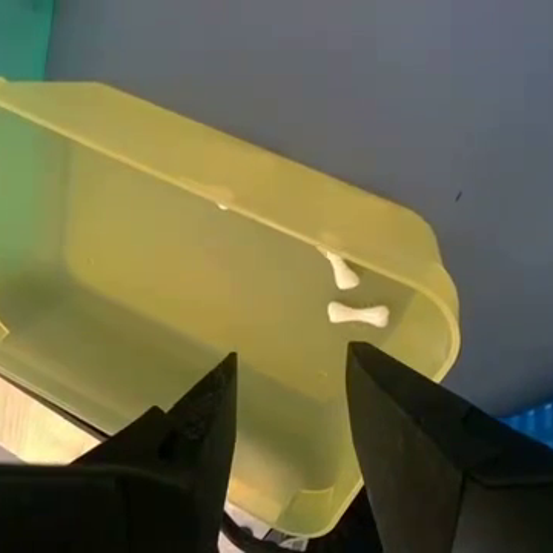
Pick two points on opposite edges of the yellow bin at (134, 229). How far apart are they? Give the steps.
Physical span ≈ 13.9 cm
Edge pixels: (86, 420), (242, 141)
Span in the image = √((242 − 86)² + (420 − 141)²) = 320 px
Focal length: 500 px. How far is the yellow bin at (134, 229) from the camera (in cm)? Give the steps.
Depth = focal length × physical span ÷ span in the image = 500 × 13.9 ÷ 320 = 21.7 cm
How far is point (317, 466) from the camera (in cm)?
23.2
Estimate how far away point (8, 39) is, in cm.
18.7
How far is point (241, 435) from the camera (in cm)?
23.8
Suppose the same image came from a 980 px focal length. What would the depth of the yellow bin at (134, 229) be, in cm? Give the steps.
Depth = focal length × physical span ÷ span in the image = 980 × 13.9 ÷ 320 = 42.6 cm
